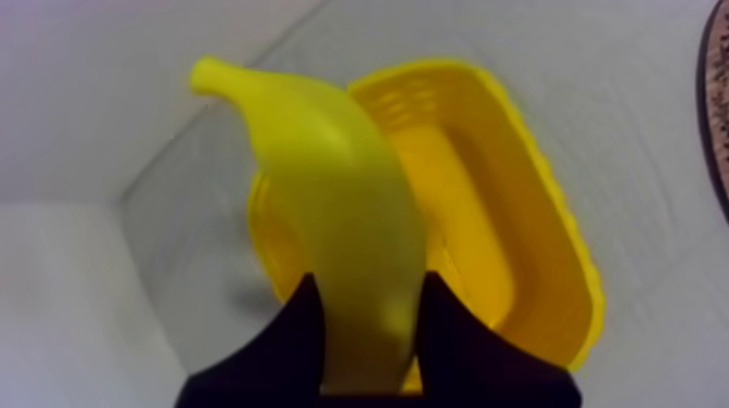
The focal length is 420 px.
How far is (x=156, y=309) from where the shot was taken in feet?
1.45

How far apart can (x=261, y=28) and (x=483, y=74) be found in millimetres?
256

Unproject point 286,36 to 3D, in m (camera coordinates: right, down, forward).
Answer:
(-0.078, -0.173, 0.396)

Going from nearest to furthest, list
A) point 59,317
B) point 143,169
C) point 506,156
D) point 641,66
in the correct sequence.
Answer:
point 506,156, point 641,66, point 59,317, point 143,169

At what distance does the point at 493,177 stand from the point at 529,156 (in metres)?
0.08

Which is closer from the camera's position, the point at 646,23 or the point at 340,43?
the point at 646,23

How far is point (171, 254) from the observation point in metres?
0.43

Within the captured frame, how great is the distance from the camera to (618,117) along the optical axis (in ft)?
0.97

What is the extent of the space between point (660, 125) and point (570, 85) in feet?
0.29

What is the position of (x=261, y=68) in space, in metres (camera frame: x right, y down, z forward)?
(-0.104, -0.141, 0.405)

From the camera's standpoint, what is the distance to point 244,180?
0.40 meters

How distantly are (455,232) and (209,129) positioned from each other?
0.27 meters

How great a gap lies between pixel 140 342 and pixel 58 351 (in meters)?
0.11

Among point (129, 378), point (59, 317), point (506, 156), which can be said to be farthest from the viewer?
point (129, 378)

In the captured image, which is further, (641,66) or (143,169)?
(143,169)

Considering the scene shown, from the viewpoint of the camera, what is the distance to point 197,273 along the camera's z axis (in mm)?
421

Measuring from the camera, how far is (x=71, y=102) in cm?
32.2

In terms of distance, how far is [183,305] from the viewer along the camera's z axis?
1.403 ft

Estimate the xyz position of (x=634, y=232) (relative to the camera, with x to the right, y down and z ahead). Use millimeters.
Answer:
(221, 21, 291)

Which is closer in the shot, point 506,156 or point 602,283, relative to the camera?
point 506,156

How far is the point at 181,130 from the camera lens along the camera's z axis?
1.412 feet

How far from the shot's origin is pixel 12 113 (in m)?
0.28

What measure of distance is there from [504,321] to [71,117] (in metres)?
0.45
